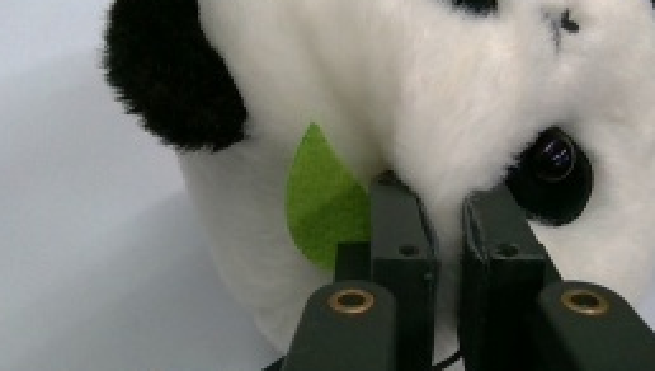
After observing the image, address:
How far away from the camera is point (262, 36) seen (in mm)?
99

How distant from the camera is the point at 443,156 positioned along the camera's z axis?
93 mm

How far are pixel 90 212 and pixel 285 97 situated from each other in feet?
0.364

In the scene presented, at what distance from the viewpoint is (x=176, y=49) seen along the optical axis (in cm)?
9.8

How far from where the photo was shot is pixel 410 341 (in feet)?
0.260

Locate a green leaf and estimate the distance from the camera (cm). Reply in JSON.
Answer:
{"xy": [323, 196], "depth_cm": 10.2}

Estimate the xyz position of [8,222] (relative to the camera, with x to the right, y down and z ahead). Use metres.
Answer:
(-0.096, 0.011, 0.177)

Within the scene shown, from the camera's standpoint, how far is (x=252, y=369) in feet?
0.550

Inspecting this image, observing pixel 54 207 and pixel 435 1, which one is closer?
pixel 435 1

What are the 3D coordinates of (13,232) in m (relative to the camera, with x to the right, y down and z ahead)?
(-0.093, 0.014, 0.175)

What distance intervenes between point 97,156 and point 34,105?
3.0 centimetres

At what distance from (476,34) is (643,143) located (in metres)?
0.039

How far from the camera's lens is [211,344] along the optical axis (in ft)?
0.556

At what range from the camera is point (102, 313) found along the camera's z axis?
6.59 inches

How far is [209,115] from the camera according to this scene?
99 mm

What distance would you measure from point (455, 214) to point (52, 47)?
0.186m

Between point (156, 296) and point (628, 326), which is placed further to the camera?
point (156, 296)

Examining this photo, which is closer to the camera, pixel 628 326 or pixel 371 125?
pixel 628 326
